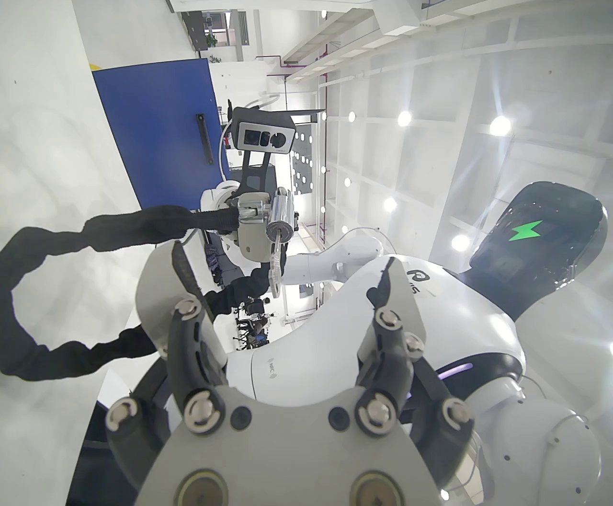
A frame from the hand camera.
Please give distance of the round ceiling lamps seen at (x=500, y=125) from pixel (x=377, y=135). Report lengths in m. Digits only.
2.45
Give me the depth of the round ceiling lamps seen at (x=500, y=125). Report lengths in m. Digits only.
3.39
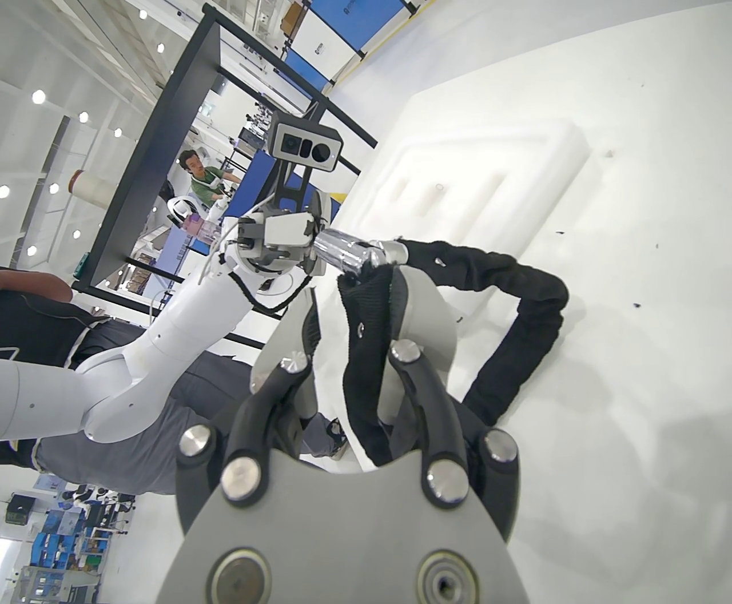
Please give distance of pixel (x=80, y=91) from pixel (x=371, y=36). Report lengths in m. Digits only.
4.20
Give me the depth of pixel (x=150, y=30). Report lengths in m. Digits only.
3.61
